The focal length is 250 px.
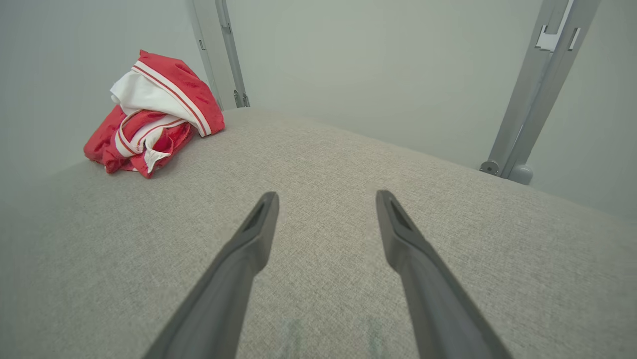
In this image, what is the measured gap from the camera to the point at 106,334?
16.3 cm

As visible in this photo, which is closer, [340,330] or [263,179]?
[340,330]

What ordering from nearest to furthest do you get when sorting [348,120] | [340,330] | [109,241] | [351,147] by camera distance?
1. [340,330]
2. [109,241]
3. [351,147]
4. [348,120]

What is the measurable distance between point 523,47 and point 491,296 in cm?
43.9

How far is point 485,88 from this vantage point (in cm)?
45.5

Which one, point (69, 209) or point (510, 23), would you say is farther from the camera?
point (510, 23)

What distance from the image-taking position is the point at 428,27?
0.464 meters

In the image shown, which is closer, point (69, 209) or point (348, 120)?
point (69, 209)

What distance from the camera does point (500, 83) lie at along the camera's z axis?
0.436m

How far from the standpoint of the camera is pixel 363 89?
0.610 metres

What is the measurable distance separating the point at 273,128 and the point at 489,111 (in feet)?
1.370

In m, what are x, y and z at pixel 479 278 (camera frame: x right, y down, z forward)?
(0.113, 0.070, 0.167)

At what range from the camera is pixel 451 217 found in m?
0.217

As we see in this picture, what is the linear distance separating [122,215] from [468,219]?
1.191 ft

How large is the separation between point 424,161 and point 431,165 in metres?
0.012

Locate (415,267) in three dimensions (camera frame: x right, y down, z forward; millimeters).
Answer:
(29, 27, 74)

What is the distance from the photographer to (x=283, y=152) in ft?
1.201

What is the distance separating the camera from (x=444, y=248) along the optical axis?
0.630ft

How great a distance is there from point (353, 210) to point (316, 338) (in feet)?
0.401

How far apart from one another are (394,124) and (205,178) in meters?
0.457

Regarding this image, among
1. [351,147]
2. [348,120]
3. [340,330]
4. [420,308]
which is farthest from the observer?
[348,120]

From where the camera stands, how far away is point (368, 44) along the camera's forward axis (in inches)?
21.78

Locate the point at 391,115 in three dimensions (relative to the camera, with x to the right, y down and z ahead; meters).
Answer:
(0.181, -0.152, 0.599)
